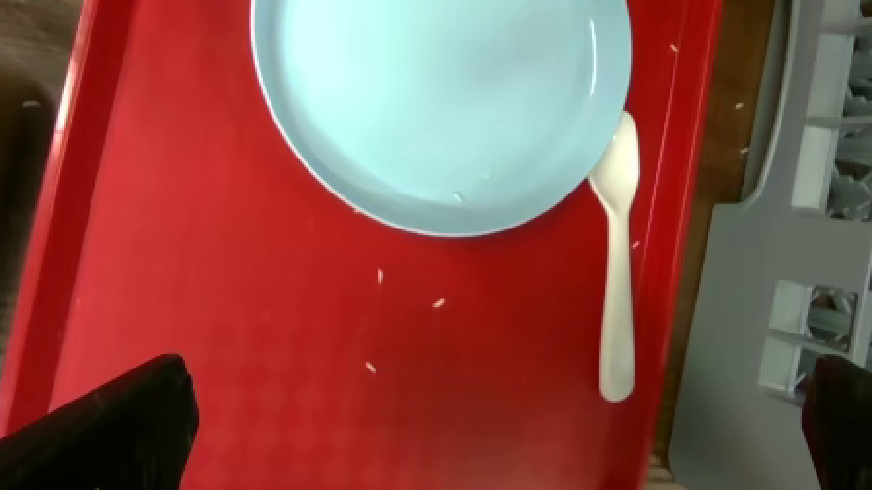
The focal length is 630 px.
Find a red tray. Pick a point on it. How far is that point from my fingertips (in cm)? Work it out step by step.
Where the fingertips would meet: pixel (497, 387), depth: about 9.5 cm
Red tray: pixel (174, 298), depth: about 26.4 cm
Forward = object depth - fingertip depth = 26.4 - 9.5 = 16.9 cm
Right of the fingertips: about -13.8 cm
Down from the fingertips: about 2.3 cm
Straight-line distance = sqrt(forward^2 + right^2 + down^2) = sqrt(16.9^2 + (-13.8)^2 + 2.3^2) = 21.9 cm
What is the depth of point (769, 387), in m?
0.327
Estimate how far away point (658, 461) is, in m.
0.366
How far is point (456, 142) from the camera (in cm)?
31.1
